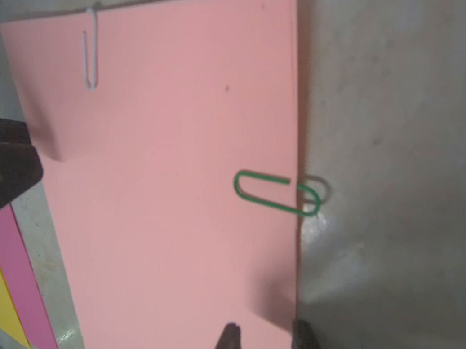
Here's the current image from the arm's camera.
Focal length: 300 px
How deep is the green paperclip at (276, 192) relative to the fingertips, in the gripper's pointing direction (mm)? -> Approx. 5mm.
